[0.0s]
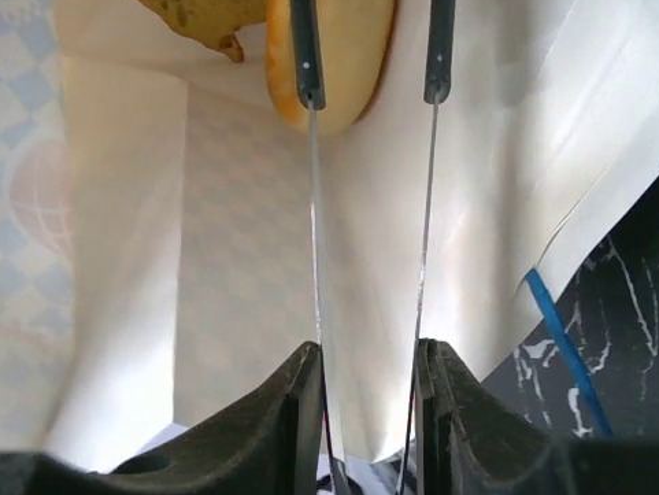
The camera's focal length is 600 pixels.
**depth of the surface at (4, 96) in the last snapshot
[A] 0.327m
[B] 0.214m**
[B] 0.214m

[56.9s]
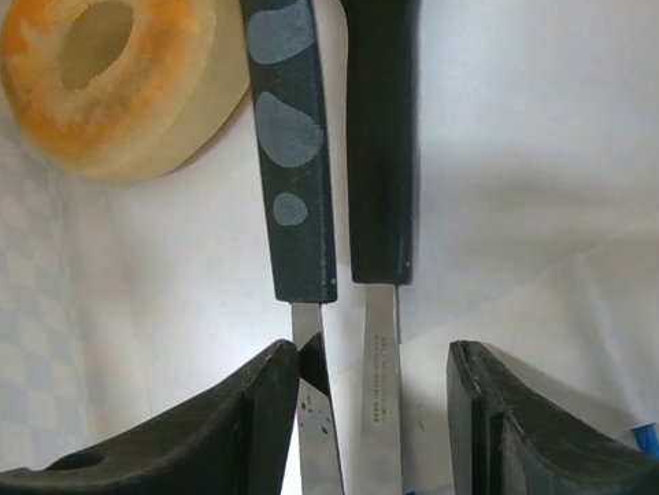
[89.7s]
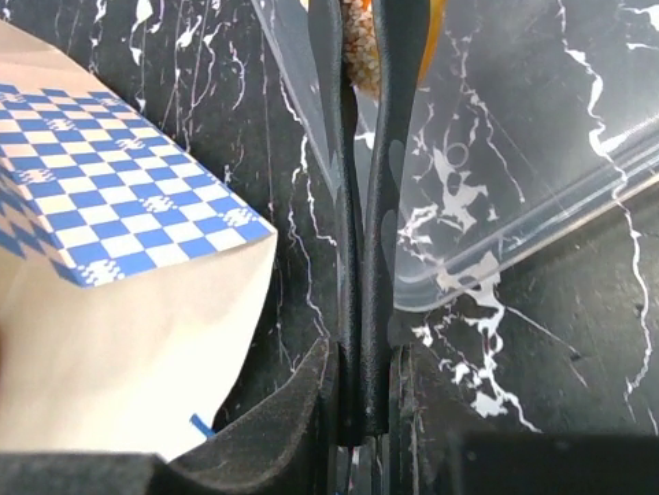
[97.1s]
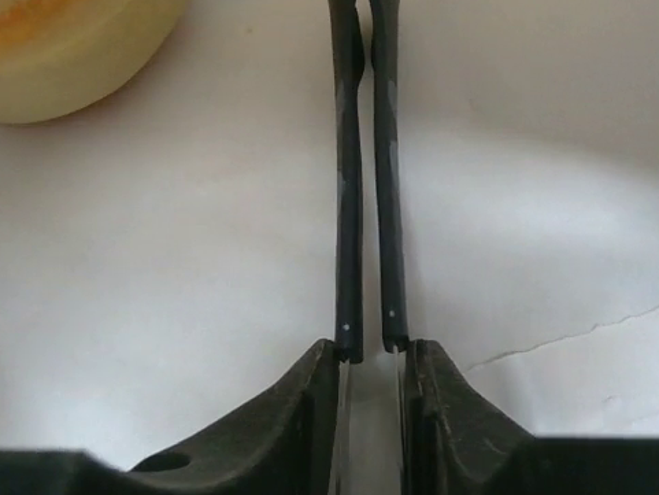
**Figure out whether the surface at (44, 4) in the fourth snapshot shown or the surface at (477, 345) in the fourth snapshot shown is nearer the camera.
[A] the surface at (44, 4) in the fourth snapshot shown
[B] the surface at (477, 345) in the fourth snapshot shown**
[B] the surface at (477, 345) in the fourth snapshot shown

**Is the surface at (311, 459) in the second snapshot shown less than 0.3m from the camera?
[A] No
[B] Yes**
[B] Yes

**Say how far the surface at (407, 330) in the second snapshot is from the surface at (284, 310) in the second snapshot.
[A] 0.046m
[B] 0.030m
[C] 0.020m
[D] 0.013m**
[A] 0.046m

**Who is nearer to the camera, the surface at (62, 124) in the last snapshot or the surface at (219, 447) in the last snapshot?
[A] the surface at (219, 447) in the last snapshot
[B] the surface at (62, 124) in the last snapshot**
[A] the surface at (219, 447) in the last snapshot

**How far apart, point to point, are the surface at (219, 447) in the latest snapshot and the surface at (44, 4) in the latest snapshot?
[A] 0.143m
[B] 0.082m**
[A] 0.143m

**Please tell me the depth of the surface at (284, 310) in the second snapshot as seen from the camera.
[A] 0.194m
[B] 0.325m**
[A] 0.194m

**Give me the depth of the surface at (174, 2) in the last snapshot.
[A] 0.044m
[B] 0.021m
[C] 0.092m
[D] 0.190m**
[D] 0.190m

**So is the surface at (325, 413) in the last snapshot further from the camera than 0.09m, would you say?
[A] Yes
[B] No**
[A] Yes

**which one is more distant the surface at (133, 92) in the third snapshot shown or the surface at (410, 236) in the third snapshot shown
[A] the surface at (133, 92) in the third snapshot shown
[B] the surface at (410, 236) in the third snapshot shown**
[A] the surface at (133, 92) in the third snapshot shown

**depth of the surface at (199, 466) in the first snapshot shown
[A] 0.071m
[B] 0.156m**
[A] 0.071m

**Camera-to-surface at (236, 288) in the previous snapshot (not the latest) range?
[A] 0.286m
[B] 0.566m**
[A] 0.286m

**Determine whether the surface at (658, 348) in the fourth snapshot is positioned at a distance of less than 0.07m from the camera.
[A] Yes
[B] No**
[B] No

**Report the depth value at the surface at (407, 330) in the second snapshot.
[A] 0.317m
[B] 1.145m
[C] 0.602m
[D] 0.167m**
[D] 0.167m

